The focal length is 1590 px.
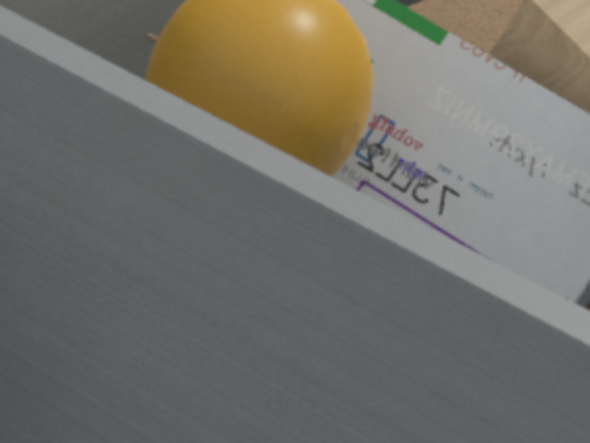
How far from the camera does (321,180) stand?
0.45m

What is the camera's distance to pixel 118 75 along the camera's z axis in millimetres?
473

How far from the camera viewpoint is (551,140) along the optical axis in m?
0.57

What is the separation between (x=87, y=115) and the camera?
47.4 centimetres
